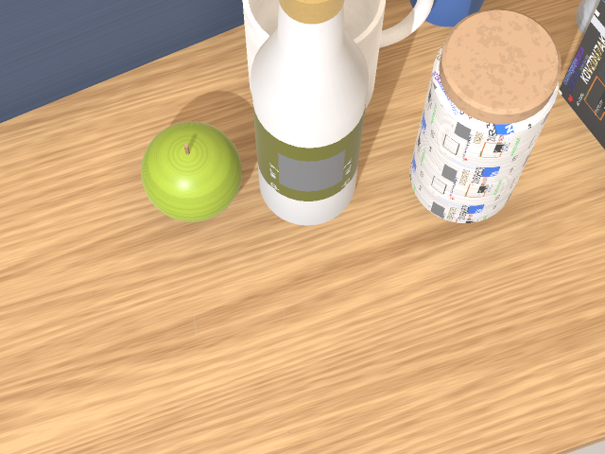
Q1. Q: distance between the bottle at [308, 112] and the jar at [483, 113]? Measure in cm. Leave out the unit.
A1. 8.6

Q2. Who is nearer to the camera, the surface at [153, 366] or the jar at [483, 113]?
A2. jar at [483, 113]

Q3. Which of these two is further from the camera: the surface at [260, 100], the surface at [334, 4]?
A3. surface at [260, 100]

